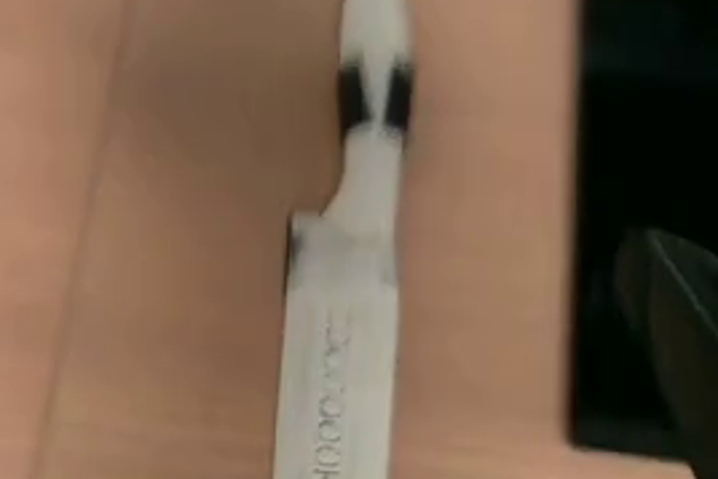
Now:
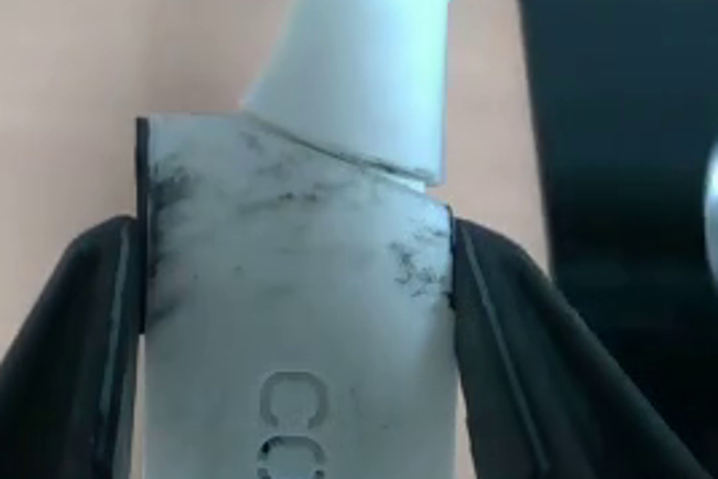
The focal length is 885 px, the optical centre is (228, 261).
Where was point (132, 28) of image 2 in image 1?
out of view
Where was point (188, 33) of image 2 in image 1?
out of view
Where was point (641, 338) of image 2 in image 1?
out of view
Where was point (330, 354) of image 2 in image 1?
out of view
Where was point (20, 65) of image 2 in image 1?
out of view
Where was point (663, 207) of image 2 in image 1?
out of view
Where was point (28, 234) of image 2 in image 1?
out of view
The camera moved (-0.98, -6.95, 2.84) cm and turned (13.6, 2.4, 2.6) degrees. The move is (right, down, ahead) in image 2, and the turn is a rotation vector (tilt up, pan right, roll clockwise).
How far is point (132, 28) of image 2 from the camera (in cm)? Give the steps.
Match in image 1: out of view, so can't triangulate
Estimated depth ~ 50.0 cm
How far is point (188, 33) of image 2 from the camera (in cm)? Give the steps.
Match in image 1: out of view, so can't triangulate
Estimated depth ~ 49.8 cm
